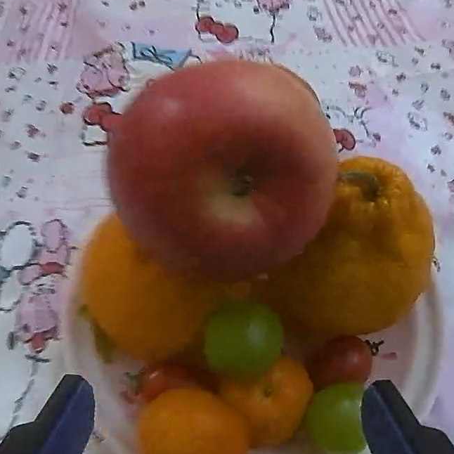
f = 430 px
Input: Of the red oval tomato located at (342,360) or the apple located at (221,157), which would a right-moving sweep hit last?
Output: the red oval tomato
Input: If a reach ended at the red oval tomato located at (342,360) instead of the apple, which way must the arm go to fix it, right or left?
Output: left
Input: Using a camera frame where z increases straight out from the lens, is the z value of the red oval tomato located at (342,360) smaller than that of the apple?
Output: no
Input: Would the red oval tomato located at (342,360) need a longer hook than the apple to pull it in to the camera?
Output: yes
